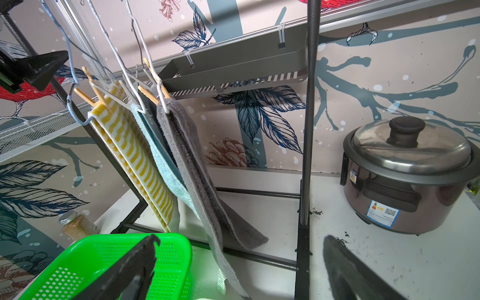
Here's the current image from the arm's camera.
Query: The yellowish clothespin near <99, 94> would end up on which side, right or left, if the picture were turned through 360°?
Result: left
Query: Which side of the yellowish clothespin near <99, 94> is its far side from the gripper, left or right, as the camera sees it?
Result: left
